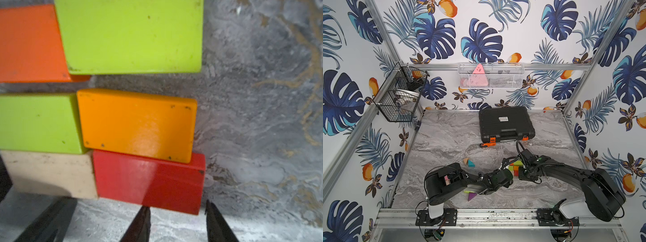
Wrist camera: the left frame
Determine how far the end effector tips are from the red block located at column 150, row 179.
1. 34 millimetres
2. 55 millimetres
1
